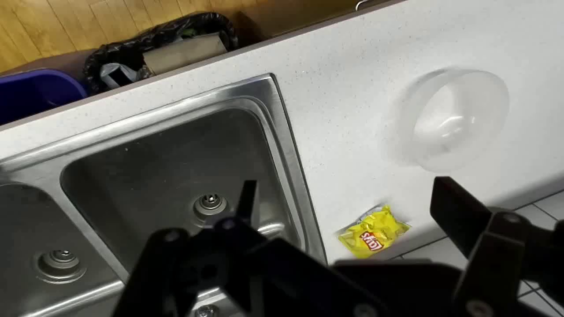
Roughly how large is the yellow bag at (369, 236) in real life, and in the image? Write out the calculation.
Physical size ≈ 13.0 cm
Edges: (349, 250), (395, 219)
Apparent size = √((395 − 349)² + (250 − 219)²) = 55 px
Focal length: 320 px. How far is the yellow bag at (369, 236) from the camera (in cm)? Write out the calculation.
Depth = focal length × physical size / apparent size = 320 × 13.0 / 55 = 75.6 cm
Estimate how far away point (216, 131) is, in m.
0.654
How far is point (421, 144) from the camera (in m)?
0.683
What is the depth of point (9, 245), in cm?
69.7
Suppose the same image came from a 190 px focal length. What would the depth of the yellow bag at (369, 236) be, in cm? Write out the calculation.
Depth = focal length × physical size / apparent size = 190 × 13.0 / 55 = 44.9 cm
